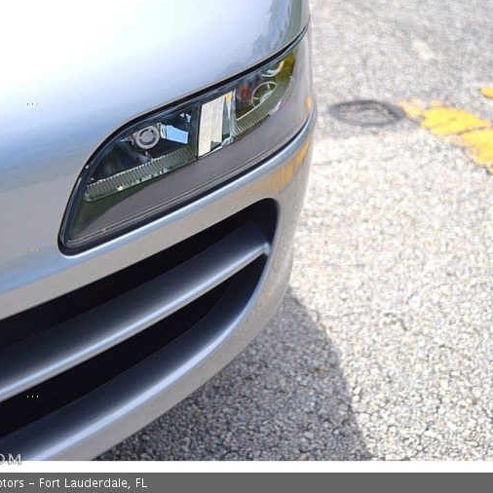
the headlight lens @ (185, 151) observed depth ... 1.5 m
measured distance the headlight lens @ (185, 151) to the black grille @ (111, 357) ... 0.3 m
